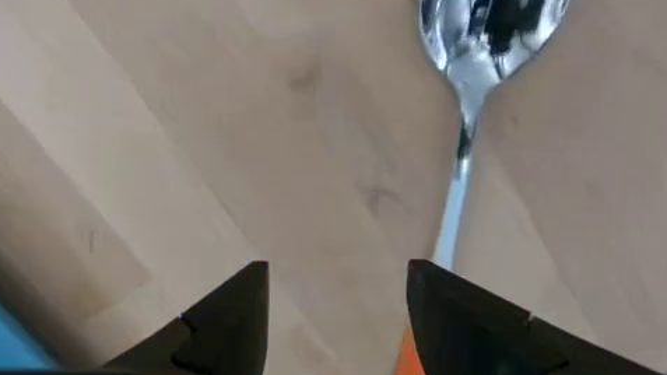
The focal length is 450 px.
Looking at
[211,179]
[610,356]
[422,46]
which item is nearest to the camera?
[610,356]

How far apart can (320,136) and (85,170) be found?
0.093m

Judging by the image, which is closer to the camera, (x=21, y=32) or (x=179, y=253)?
(x=21, y=32)

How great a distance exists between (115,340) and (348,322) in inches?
4.35

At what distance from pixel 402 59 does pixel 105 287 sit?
0.155 metres

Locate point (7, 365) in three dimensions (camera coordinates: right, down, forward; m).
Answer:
(-0.163, 0.089, 0.207)

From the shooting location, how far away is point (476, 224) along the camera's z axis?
17.3 cm

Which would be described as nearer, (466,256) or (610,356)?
(610,356)

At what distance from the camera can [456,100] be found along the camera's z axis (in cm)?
15.5

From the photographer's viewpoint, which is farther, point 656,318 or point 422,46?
point 656,318

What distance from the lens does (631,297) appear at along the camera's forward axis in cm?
18.3

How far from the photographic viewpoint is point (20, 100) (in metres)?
0.159

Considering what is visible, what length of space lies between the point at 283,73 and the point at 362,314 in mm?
104

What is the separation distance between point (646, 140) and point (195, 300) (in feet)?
0.588

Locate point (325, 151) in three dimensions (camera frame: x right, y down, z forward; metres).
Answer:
(-0.003, -0.013, 0.164)

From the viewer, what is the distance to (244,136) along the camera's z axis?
0.162 meters

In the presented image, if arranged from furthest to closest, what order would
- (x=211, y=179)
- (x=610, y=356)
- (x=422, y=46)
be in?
(x=211, y=179) → (x=422, y=46) → (x=610, y=356)

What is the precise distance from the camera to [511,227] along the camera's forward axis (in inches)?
6.81

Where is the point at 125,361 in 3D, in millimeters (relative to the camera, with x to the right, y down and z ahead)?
(-28, 23, 57)

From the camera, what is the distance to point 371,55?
5.92 inches

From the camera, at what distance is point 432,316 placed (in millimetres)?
91

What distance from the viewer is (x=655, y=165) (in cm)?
16.2

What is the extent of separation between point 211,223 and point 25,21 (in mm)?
97
